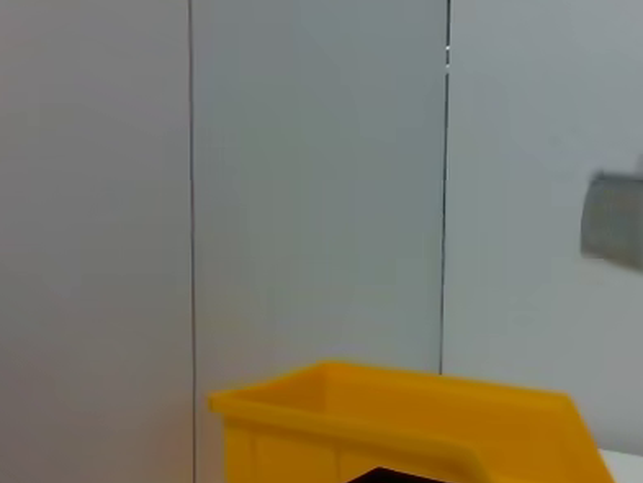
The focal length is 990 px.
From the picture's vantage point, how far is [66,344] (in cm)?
56.3

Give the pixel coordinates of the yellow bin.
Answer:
(419, 431)

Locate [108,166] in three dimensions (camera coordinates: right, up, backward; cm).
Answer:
(-12.5, 4.4, -58.4)

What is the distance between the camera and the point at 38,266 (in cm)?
54.1

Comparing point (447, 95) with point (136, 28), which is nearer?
point (136, 28)

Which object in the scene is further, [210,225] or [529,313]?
[529,313]

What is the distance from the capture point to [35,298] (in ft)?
1.772

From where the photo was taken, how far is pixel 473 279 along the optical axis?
39.82 inches

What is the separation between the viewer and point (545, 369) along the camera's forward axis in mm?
982

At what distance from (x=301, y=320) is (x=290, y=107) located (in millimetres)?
168

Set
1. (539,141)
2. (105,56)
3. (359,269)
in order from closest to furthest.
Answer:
1. (105,56)
2. (359,269)
3. (539,141)

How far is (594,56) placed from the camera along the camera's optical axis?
3.061 feet

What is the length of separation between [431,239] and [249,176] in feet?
1.091

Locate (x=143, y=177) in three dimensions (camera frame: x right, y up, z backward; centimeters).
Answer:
(-11.0, 3.9, -61.1)

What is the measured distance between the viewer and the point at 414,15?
0.931 meters

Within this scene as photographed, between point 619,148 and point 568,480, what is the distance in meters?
0.398

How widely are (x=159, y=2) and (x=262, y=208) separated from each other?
0.177m

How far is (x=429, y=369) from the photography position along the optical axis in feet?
3.324
